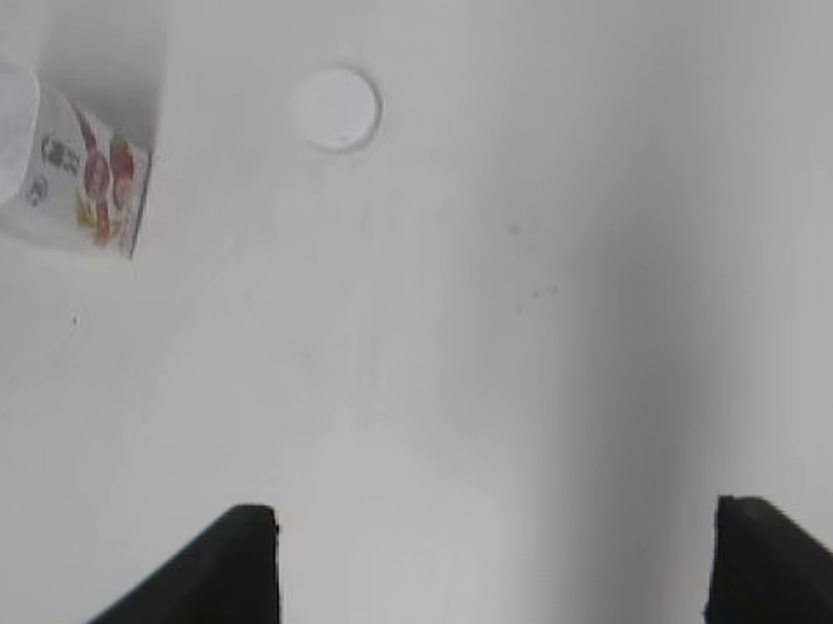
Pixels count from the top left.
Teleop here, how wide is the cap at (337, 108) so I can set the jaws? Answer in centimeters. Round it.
My estimate is 4 cm.
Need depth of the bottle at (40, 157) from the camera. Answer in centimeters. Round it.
The camera is 32 cm from the bottle at (40, 157).
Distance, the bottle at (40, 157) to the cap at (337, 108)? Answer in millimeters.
Straight line: 133 mm.
